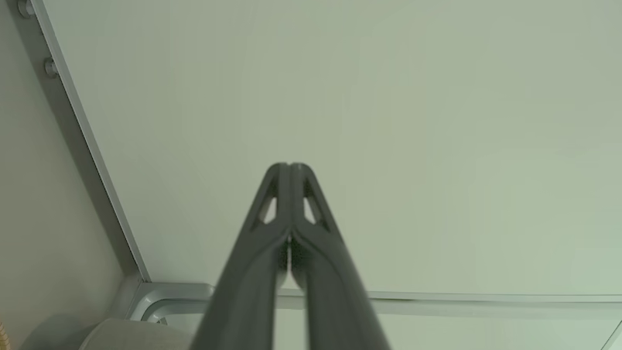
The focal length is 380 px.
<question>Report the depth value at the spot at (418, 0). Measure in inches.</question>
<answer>20.5</answer>
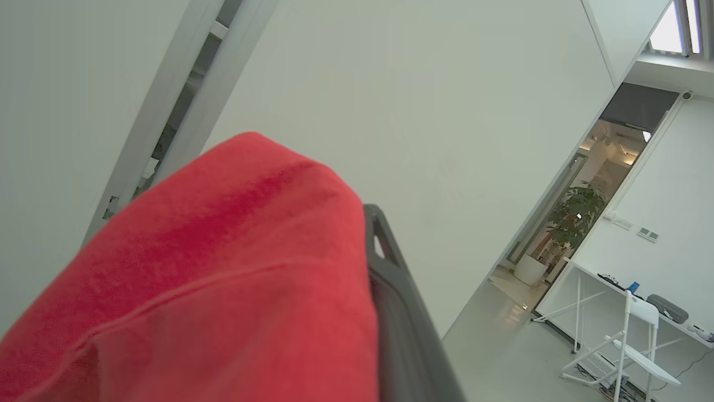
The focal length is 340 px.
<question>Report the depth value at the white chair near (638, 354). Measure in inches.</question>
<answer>84.4</answer>
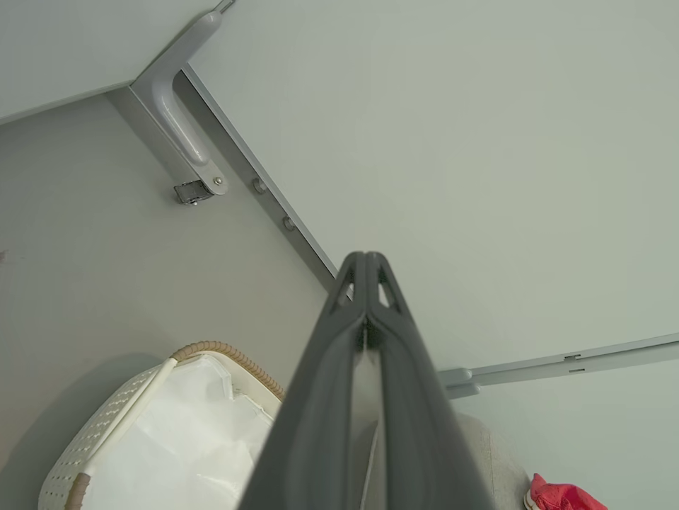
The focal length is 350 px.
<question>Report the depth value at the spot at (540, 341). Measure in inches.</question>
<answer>30.8</answer>
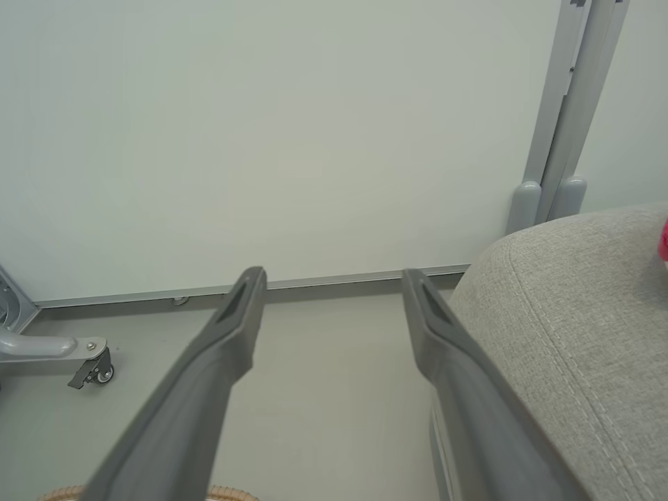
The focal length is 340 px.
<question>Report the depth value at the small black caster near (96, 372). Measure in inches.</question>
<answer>22.4</answer>
